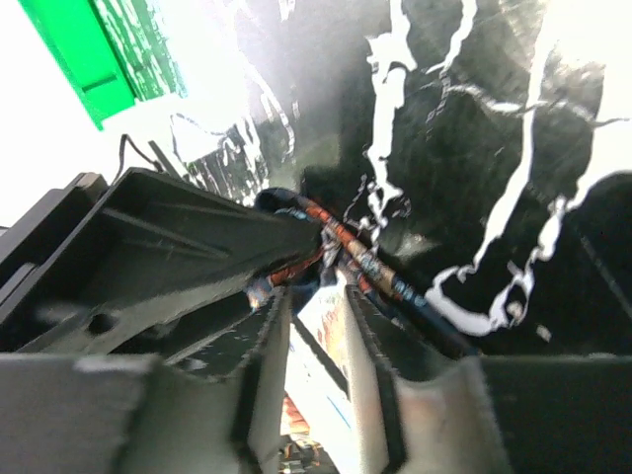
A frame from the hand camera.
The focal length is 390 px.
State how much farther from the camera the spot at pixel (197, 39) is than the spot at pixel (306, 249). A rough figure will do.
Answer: 3 cm
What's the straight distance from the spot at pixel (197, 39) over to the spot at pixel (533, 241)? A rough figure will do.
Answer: 17 cm
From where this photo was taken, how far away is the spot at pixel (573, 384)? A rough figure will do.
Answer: 3 cm
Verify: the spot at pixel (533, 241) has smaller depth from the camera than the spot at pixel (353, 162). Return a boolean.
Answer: True
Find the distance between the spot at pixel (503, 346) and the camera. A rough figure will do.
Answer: 10 cm
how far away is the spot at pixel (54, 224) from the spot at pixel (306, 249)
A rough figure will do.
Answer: 9 cm
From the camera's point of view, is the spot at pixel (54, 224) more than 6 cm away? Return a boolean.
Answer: True
